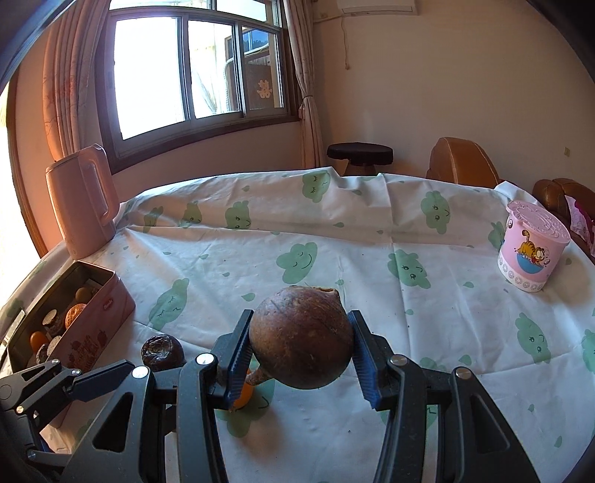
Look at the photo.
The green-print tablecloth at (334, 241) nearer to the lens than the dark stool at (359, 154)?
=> yes
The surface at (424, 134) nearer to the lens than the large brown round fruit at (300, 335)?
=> no
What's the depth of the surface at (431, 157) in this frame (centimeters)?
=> Its depth is about 153.0 cm.
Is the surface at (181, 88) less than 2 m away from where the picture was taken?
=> yes
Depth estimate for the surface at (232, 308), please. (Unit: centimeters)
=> The surface at (232, 308) sits about 20.6 cm away.
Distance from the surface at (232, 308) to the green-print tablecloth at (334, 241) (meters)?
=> ~0.146 m
